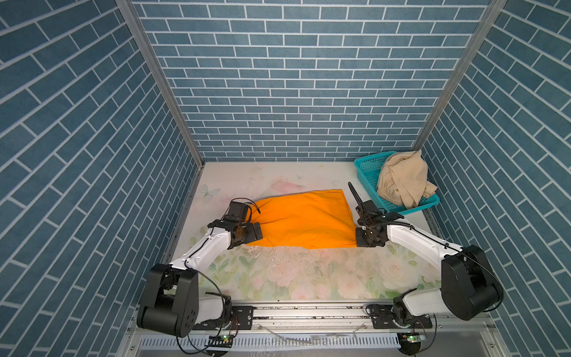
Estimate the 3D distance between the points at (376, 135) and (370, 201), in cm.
54.3
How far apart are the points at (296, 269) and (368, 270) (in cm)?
28.8
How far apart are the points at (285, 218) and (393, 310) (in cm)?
52.5
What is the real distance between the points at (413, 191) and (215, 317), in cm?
90.4
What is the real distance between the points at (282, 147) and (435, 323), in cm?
97.1
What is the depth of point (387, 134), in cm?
115.3
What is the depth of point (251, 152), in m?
1.243
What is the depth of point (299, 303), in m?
0.790
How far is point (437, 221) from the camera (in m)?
1.043
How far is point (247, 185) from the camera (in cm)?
115.2
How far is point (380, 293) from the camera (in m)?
0.808
